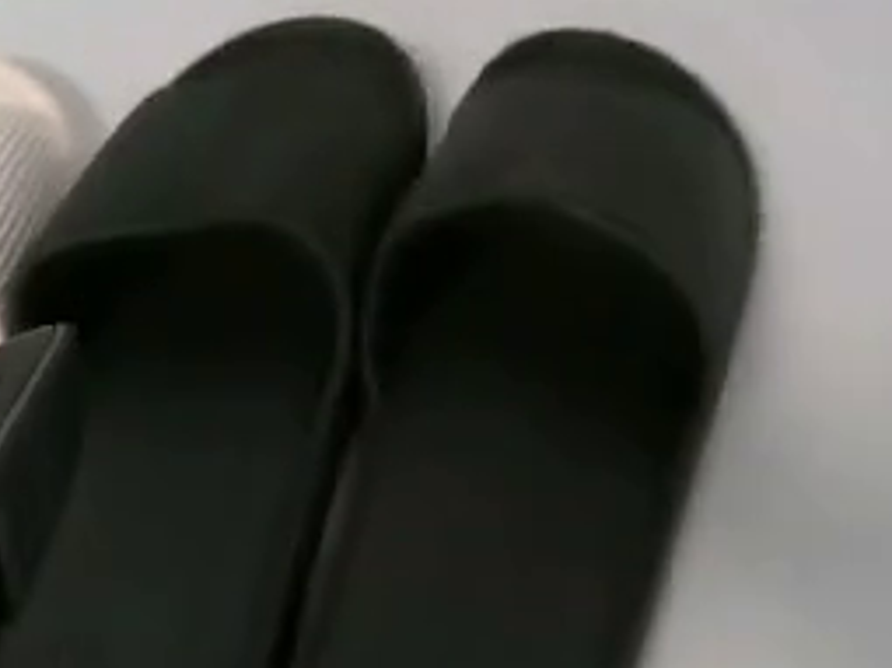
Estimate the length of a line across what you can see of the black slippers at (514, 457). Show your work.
Physical span: about 8.8 cm
Edges: (358, 411), (680, 507)
Span in pixels = sqrt((680 - 358)^2 + (507 - 411)^2) = 336 px
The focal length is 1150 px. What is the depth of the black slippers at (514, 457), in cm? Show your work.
Distance from the camera = focal length * physical span / span in pixels = 1150 * 8.8 / 336 = 30.1 cm
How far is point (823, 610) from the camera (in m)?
0.296
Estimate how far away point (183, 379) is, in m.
0.315
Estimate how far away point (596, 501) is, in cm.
29.2
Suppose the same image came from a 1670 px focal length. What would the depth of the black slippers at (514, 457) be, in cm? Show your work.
Distance from the camera = focal length * physical span / span in pixels = 1670 * 8.8 / 336 = 43.7 cm
